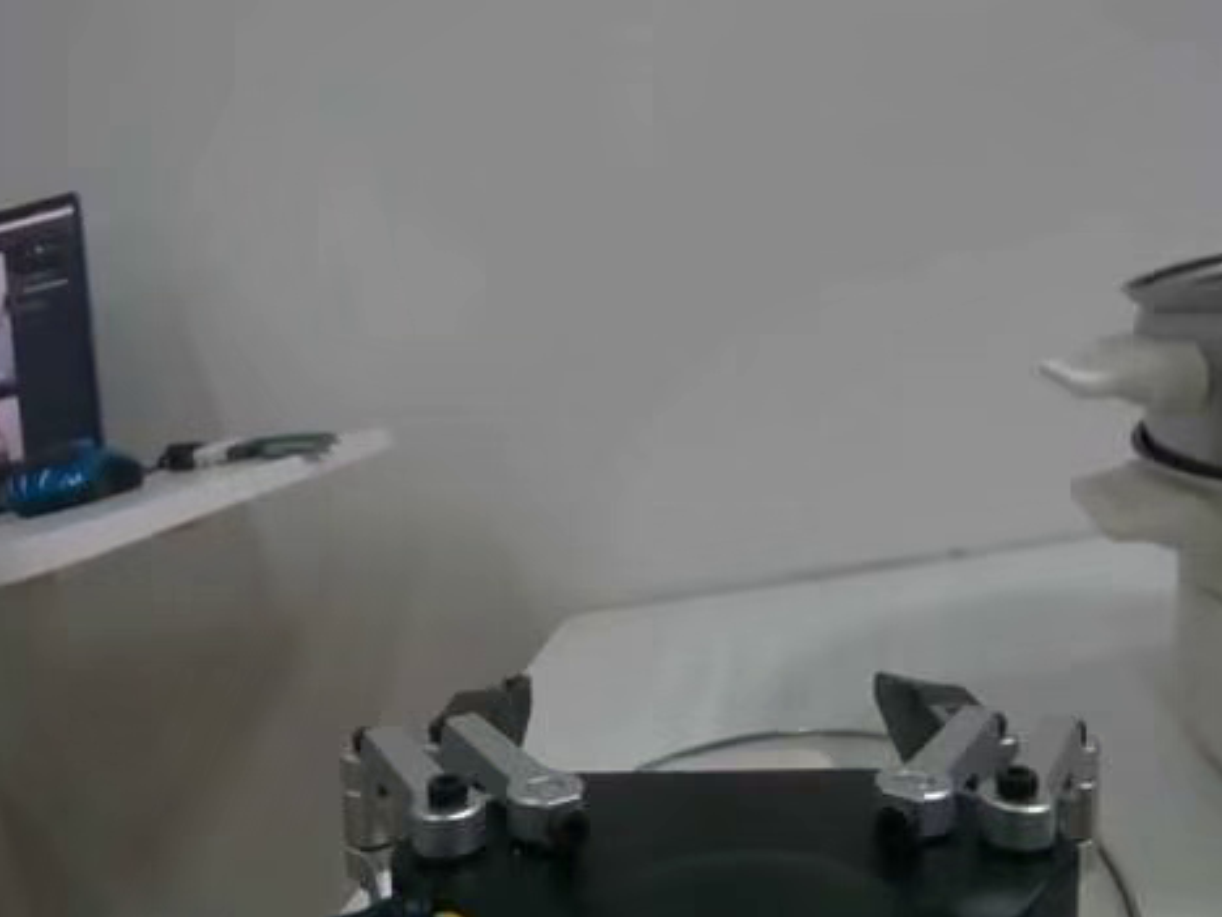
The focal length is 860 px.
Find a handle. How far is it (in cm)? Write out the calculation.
Position in the image: (1150, 372)
Edge pixels: (1048, 360), (1206, 381)
Apparent span = √((1206 − 1048)² + (381 − 360)²) = 159 px
Real span ≈ 6.7 cm
Distance from the camera = focal length × real span ÷ apparent span = 860 × 6.7 ÷ 159 = 36.2 cm
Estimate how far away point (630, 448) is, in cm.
77.1
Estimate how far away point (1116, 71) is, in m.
0.638
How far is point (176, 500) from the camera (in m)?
0.480
